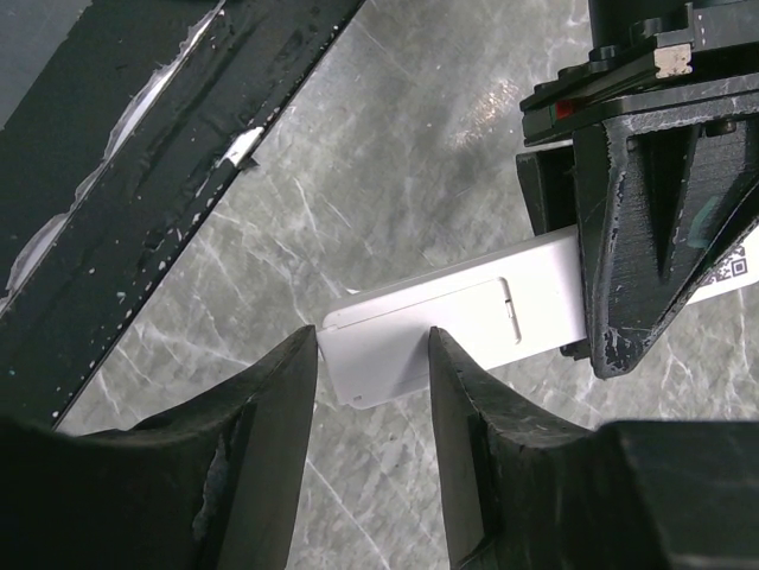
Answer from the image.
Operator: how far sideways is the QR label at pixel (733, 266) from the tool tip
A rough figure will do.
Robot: Probably 12 cm right.
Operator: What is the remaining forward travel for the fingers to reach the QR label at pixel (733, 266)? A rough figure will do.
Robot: Around 2 cm forward.
